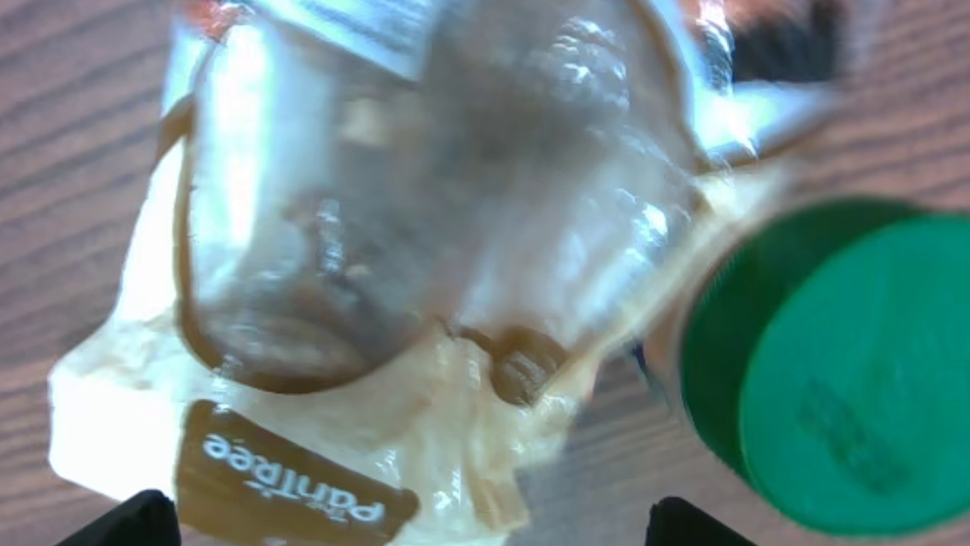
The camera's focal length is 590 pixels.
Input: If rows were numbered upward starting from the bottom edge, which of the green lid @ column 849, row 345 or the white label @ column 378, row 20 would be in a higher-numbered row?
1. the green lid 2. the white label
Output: 2
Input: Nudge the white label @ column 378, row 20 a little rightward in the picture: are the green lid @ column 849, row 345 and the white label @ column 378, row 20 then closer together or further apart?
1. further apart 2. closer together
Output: 2
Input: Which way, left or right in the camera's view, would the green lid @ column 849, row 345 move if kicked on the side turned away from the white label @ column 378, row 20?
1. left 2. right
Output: 1
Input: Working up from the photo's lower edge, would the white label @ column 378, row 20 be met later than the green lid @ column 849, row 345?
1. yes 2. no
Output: 1
